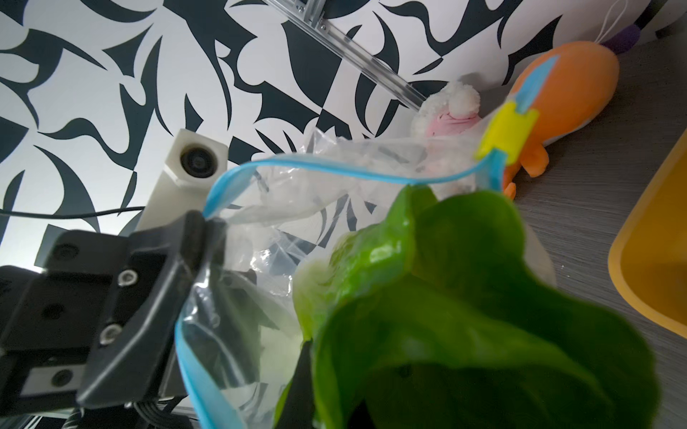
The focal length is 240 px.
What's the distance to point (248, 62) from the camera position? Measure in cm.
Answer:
Approximately 56.4 centimeters.
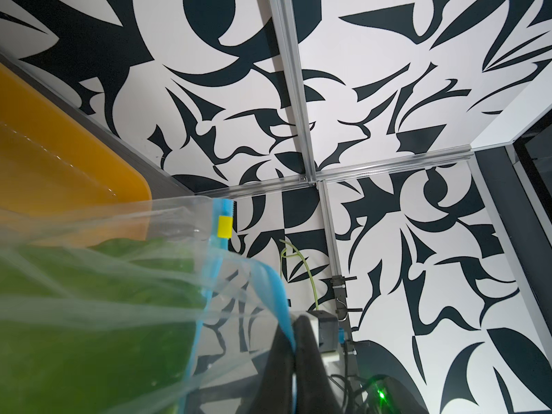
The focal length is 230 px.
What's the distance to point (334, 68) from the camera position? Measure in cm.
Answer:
Approximately 42.0 centimeters.
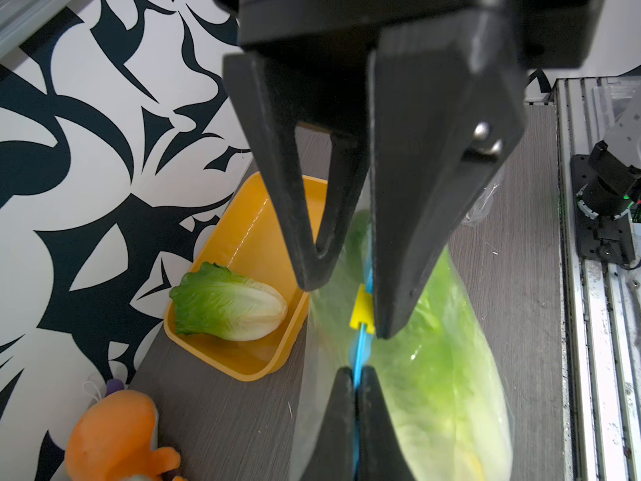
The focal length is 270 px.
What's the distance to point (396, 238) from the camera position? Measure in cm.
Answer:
Approximately 6.7 centimeters.
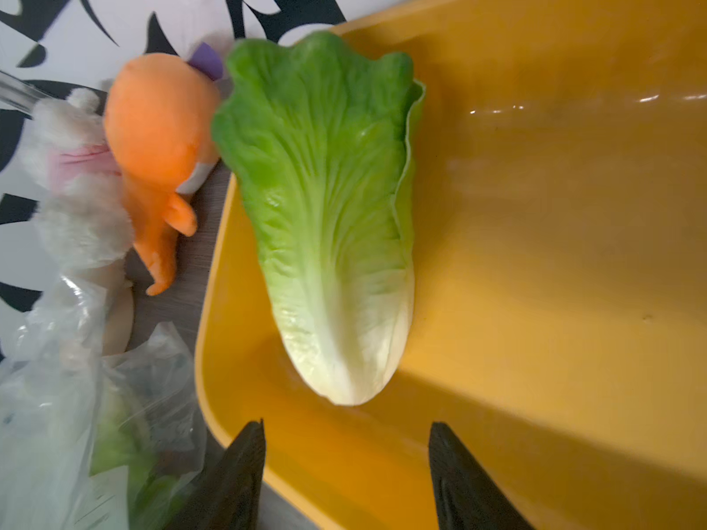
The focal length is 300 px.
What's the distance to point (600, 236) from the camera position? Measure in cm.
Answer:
Approximately 15.0 centimeters.
